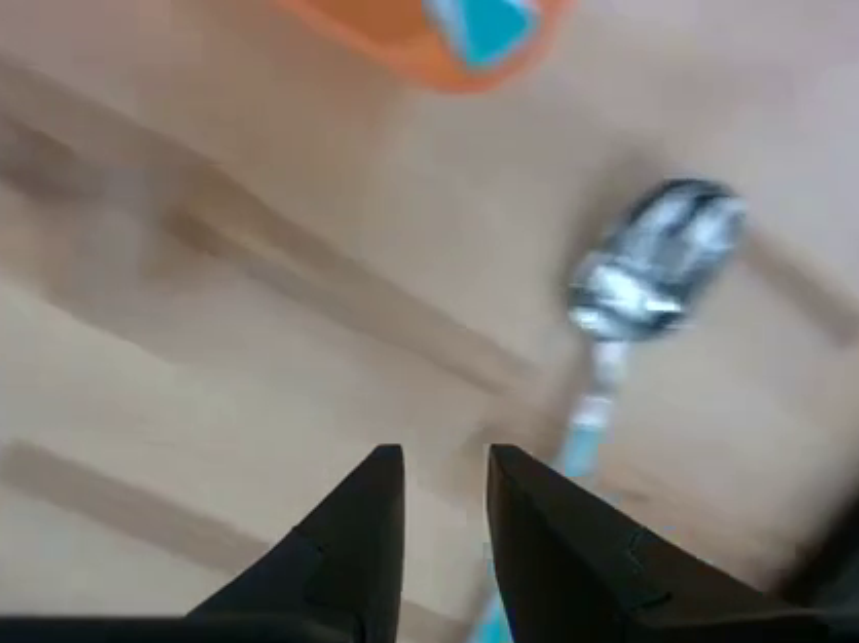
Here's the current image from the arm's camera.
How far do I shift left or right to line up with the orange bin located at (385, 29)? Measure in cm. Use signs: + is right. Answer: -1.4
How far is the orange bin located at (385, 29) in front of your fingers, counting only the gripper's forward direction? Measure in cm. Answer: 10.3
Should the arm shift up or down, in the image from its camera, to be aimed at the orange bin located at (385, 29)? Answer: up
